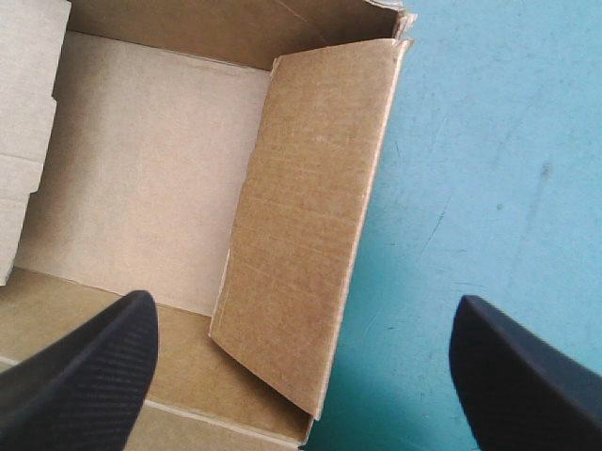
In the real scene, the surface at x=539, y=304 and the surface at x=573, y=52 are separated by 166 mm, point to point.
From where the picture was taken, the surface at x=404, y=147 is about 316 mm away.
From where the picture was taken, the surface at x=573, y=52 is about 306 mm away.
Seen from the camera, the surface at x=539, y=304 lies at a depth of 302 mm.
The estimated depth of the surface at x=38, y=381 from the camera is 77 mm.
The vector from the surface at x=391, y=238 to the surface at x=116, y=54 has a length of 234 mm.
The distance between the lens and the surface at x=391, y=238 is 314 mm.
